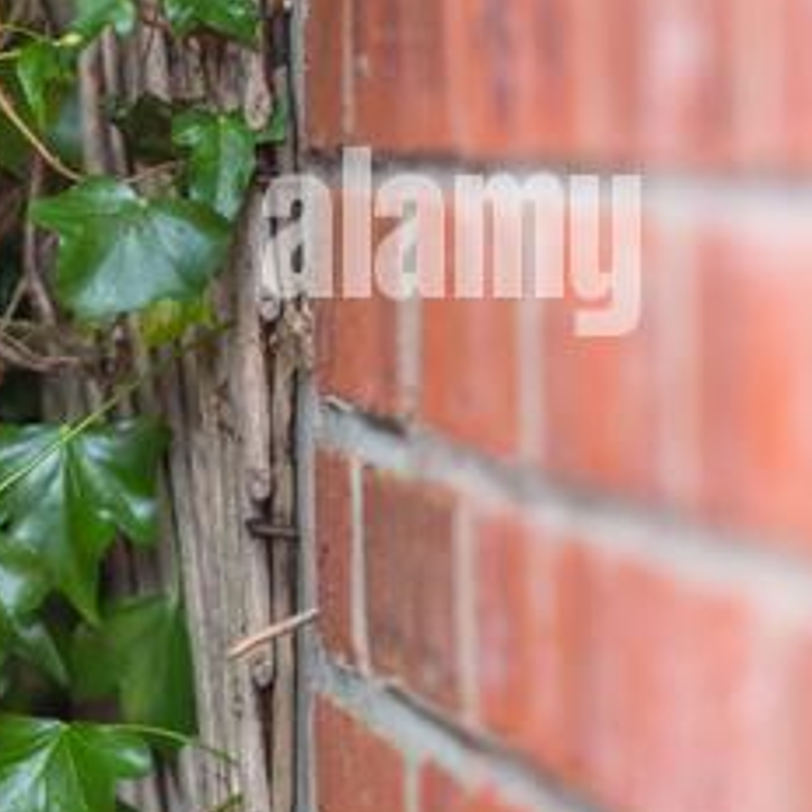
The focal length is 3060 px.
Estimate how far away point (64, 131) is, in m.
1.156
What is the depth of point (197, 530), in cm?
108.4
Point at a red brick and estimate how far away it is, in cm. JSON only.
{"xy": [677, 712], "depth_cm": 65.5}
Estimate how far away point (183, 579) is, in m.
1.096
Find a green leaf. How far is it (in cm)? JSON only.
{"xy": [131, 246], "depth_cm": 99.5}
